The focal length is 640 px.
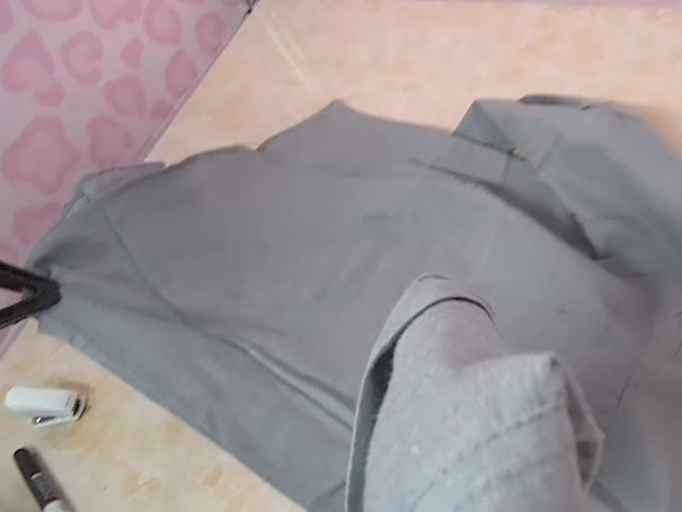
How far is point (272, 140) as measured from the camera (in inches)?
30.87

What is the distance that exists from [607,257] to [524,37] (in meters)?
0.327

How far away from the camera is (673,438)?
40.2cm

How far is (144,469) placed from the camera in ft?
2.160

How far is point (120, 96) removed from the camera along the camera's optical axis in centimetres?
97.2

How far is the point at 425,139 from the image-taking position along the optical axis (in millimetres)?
666

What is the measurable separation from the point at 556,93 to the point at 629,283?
0.261 metres

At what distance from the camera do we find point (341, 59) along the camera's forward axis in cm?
85.0

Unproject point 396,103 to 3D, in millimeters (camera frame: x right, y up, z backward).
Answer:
(71, 169, -759)

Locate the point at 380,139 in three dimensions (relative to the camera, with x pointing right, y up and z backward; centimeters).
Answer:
(4.9, 11.9, -70.2)

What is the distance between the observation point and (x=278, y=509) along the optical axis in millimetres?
569

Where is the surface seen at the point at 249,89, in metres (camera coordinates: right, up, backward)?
(-0.108, 0.207, -0.902)

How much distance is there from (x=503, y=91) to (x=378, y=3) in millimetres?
274

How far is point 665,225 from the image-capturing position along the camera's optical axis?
0.477 meters

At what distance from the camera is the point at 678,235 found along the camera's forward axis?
46.8cm
